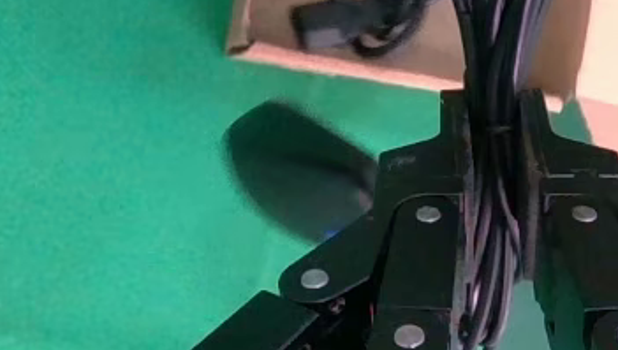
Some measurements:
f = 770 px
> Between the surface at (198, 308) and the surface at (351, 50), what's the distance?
15.3 cm
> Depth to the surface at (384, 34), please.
40.0 cm
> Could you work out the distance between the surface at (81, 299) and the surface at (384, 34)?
19.7 cm
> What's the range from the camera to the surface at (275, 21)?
40.3 cm
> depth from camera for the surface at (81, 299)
39.6 cm
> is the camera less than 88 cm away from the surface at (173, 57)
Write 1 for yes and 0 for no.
1
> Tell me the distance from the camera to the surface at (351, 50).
40.0 cm
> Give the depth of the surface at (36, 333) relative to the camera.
39.2 cm
